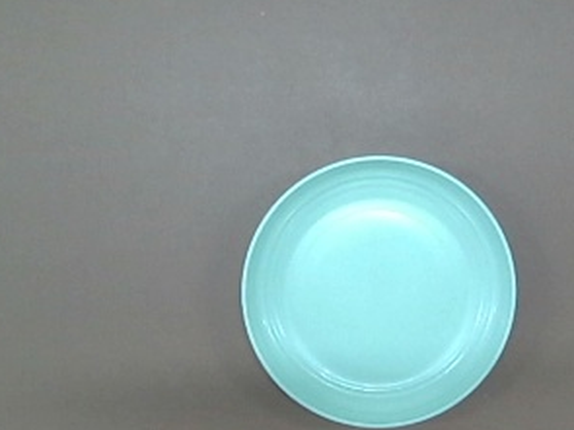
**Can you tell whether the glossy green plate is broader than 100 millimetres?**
yes

